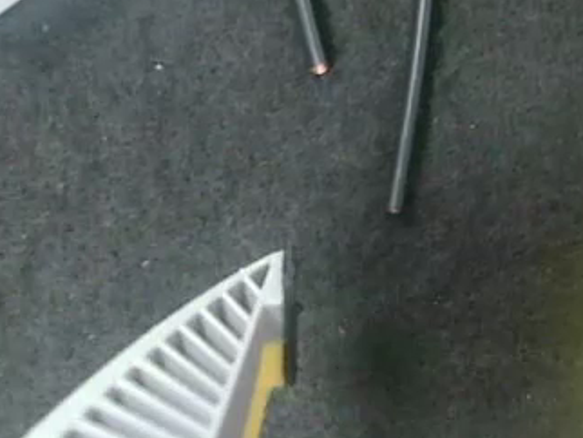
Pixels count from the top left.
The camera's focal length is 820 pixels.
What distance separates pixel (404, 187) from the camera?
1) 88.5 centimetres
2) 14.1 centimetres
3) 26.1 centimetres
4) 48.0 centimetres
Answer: 2
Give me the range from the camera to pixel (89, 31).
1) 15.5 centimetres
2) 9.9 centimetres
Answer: 1
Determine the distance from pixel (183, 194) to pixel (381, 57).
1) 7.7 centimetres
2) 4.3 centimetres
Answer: 2
